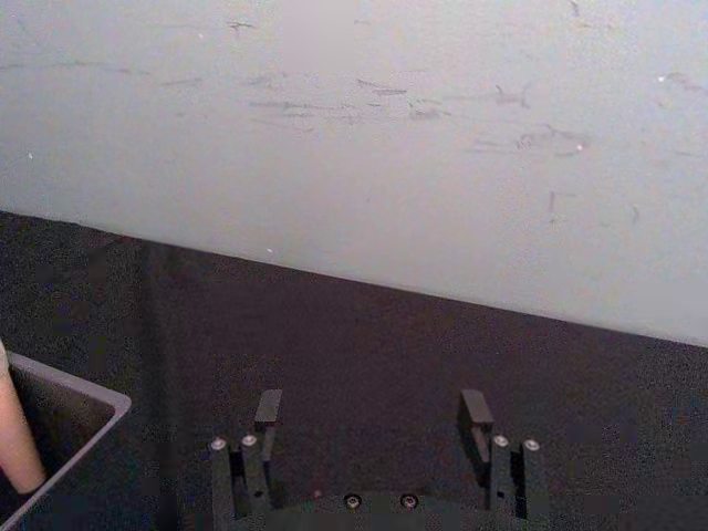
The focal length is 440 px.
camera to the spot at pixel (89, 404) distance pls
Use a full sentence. By my estimate, the spot at pixel (89, 404) is 14.6 centimetres from the camera.
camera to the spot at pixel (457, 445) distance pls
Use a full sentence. By my estimate, the spot at pixel (457, 445) is 27.9 centimetres from the camera.
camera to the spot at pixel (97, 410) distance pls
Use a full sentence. By my estimate, the spot at pixel (97, 410) is 14.6 centimetres from the camera.
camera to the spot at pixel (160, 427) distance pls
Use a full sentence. By my estimate, the spot at pixel (160, 427) is 27.8 centimetres from the camera.
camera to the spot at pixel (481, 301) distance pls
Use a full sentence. By my estimate, the spot at pixel (481, 301) is 41.4 centimetres from the camera.
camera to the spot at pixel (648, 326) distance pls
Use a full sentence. By my estimate, the spot at pixel (648, 326) is 38.2 centimetres from the camera.
